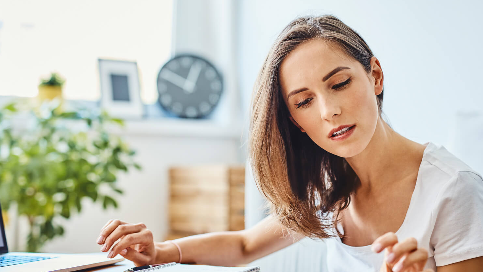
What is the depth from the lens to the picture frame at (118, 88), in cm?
302.5
